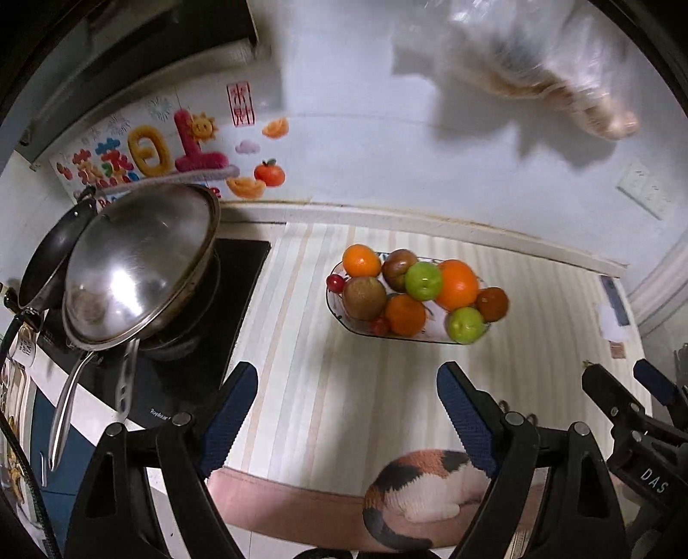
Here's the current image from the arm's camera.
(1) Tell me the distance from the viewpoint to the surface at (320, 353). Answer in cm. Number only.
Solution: 38.1
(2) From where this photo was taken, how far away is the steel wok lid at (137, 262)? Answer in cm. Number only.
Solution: 25.4
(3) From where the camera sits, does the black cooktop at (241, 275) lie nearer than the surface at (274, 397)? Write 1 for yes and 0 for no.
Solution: 0
